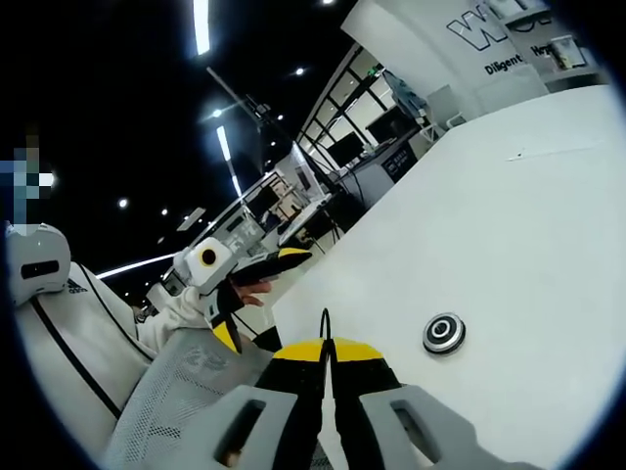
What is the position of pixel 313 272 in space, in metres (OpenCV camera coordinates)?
(-0.029, 0.087, 0.570)

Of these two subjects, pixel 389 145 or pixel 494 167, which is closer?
pixel 494 167

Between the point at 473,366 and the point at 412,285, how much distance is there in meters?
0.156

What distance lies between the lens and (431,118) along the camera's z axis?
1836mm

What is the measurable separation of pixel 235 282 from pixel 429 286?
11.18 inches

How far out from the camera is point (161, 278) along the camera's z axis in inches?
162.78

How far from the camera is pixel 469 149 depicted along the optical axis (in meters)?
0.472

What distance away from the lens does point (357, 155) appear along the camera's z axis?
2666 mm

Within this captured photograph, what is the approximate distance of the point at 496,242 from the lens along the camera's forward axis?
0.196 metres

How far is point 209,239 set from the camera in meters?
0.271

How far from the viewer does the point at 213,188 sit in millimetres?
4346

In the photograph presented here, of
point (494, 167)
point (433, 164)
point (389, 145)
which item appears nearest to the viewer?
point (494, 167)

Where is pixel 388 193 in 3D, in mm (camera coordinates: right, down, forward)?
(226, -166, 685)

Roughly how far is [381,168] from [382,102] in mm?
1972

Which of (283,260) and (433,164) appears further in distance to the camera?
(433,164)

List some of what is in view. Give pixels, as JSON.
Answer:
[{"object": "mesh chair", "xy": [187, 392]}]

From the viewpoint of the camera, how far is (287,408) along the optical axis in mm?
45

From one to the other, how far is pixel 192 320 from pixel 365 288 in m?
0.307
